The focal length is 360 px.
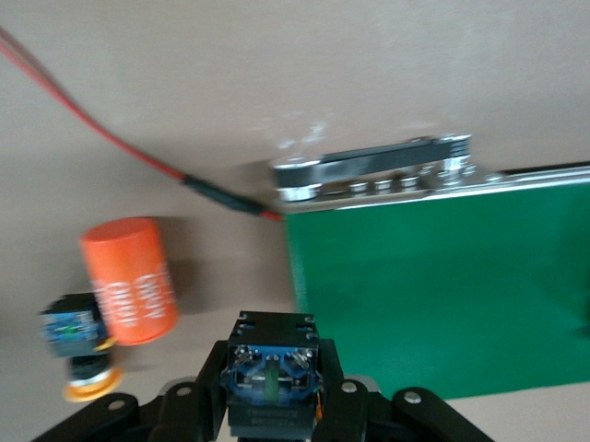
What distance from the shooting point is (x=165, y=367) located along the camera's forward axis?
315 mm

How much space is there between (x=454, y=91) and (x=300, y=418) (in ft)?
0.74

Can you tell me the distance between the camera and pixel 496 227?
0.21 meters

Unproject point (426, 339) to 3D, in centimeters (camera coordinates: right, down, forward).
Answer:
(8.3, 7.4, 23.0)

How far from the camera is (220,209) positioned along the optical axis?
266mm

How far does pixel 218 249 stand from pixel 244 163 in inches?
2.78

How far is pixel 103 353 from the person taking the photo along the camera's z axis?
0.921 feet

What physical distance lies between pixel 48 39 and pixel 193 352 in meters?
0.25

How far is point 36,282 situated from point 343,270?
244 mm

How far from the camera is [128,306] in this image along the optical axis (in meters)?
0.24

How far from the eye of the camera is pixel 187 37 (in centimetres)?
22.4

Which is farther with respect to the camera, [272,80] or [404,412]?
[272,80]

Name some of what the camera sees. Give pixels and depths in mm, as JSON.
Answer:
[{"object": "black-bodied button", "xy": [273, 355], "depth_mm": 129}]

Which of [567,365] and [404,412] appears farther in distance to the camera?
[567,365]

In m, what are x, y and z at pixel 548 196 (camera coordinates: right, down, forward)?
(0.142, -0.016, 0.201)

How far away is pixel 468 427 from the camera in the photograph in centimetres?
9.5

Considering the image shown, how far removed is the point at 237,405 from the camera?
12.8cm

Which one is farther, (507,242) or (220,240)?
(220,240)
